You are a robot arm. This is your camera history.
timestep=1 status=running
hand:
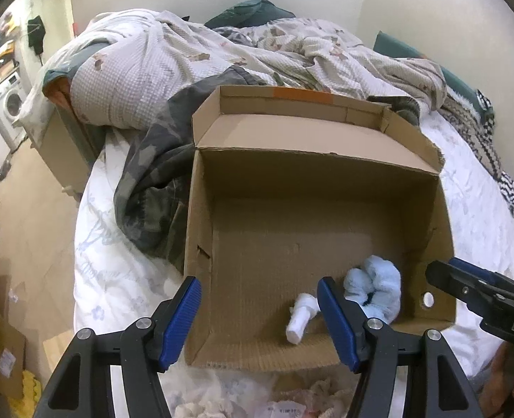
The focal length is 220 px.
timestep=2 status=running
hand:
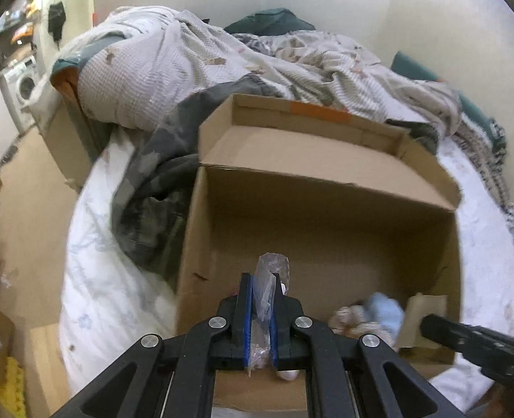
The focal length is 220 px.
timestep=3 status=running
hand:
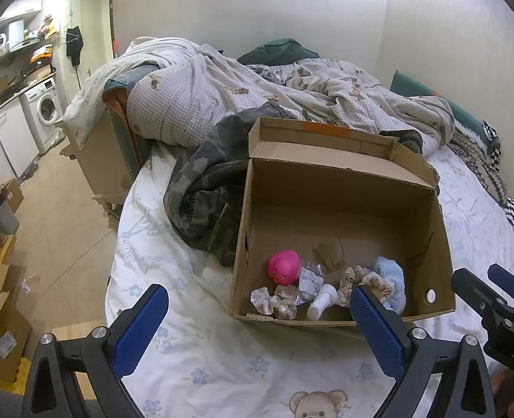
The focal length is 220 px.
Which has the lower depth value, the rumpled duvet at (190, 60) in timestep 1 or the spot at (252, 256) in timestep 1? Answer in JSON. {"answer": "spot at (252, 256) in timestep 1"}
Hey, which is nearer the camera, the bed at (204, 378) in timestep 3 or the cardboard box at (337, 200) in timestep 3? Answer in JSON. {"answer": "bed"}
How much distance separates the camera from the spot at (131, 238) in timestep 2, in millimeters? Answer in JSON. {"answer_mm": 227}
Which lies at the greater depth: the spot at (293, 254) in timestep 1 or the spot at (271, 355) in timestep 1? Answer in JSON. {"answer": "spot at (293, 254) in timestep 1"}
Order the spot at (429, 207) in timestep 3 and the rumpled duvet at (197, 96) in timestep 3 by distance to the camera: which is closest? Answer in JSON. {"answer": "spot at (429, 207) in timestep 3"}
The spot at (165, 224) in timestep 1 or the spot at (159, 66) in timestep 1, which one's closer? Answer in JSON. {"answer": "spot at (165, 224) in timestep 1"}
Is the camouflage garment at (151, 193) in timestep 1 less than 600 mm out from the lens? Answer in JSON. {"answer": true}
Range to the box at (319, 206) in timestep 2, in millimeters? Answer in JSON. {"answer_mm": 216}
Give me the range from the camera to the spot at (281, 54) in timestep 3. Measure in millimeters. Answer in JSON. {"answer_mm": 1158}
